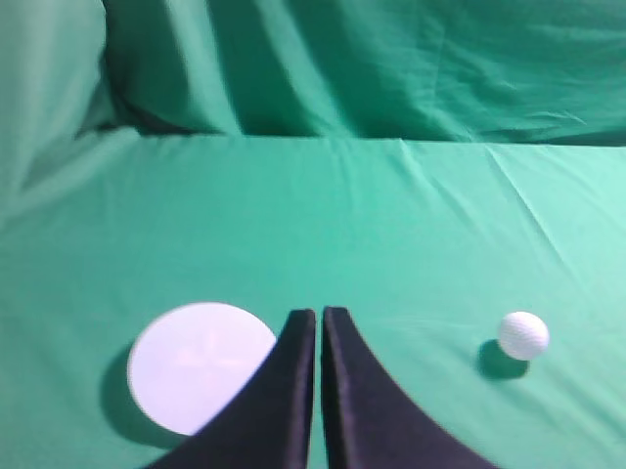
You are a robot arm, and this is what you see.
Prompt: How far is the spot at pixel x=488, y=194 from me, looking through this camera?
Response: ~62.9 centimeters

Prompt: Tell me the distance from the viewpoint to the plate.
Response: ~38.2 centimeters

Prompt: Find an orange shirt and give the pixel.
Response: orange shirt not visible

